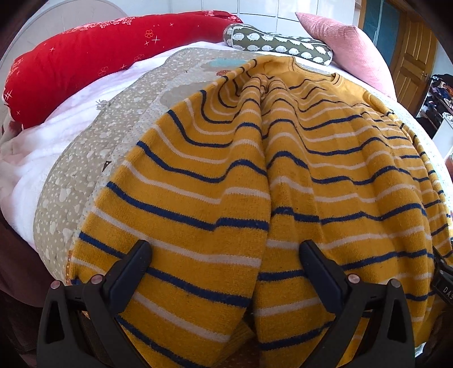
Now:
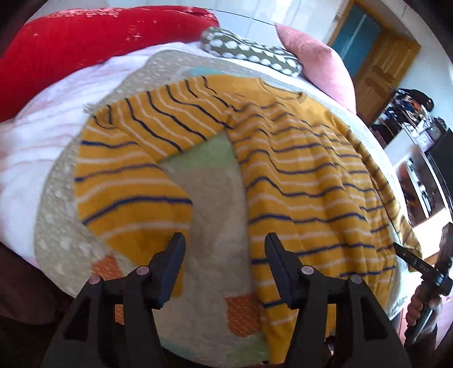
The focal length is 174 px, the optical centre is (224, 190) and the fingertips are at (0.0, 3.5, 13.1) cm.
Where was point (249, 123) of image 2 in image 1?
[270, 97]
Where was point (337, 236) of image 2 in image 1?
[392, 241]
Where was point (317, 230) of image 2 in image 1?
[367, 231]
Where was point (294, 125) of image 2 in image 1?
[328, 98]
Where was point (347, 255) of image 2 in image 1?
[405, 268]
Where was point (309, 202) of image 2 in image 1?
[353, 190]
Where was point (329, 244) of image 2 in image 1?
[380, 253]
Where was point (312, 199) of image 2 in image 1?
[357, 186]
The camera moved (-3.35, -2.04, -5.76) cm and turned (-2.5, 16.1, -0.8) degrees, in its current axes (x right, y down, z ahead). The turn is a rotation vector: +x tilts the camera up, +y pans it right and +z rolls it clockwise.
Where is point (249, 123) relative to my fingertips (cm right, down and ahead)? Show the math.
In image 1: (270, 97)
Lens distortion: too large to triangulate
Estimated depth ≈ 24.2 cm
Right of the camera ≈ 3.6 cm
Down from the camera ≈ -9.8 cm
Offset = (right, down, depth) − fingertips = (3.6, -9.8, 24.2) − (0.0, 3.5, 13.1) = (3.6, -13.3, 11.1) cm
Between the fingers? no
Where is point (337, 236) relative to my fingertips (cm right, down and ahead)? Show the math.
In image 1: (392, 241)
Lens distortion: too large to triangulate
Estimated depth ≈ 18.0 cm
Right of the camera ≈ 14.1 cm
Down from the camera ≈ 5.8 cm
Offset = (right, down, depth) − fingertips = (14.1, 5.8, 18.0) − (0.0, 3.5, 13.1) = (14.1, 2.3, 4.9) cm
Between the fingers? no
